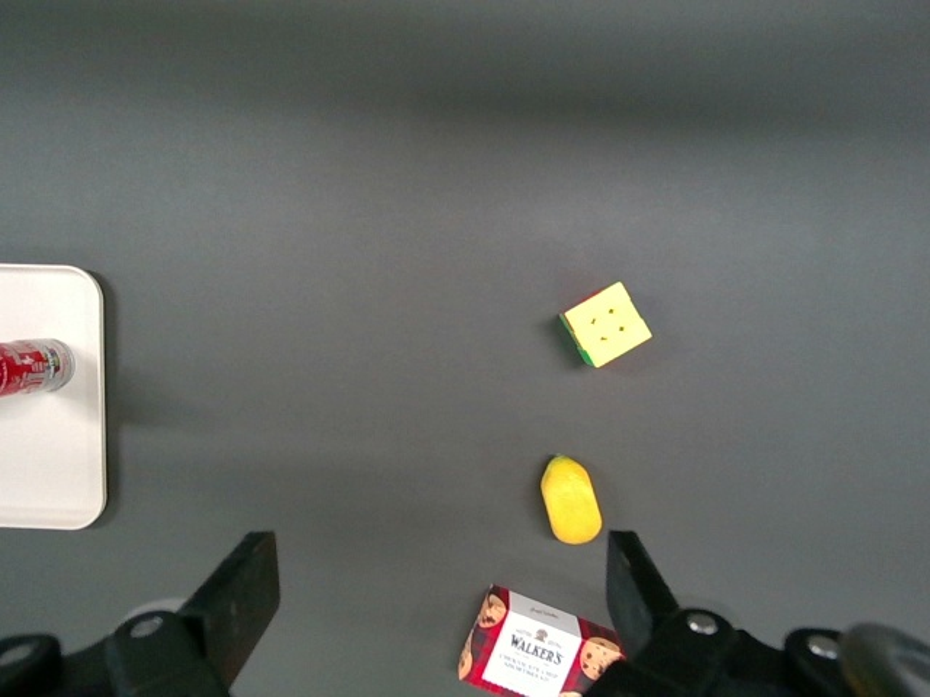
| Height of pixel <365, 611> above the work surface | 0 mm |
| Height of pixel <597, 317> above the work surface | 52 mm |
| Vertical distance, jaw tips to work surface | 398 mm |
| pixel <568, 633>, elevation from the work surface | 36 mm |
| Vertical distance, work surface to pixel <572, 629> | 28 mm |
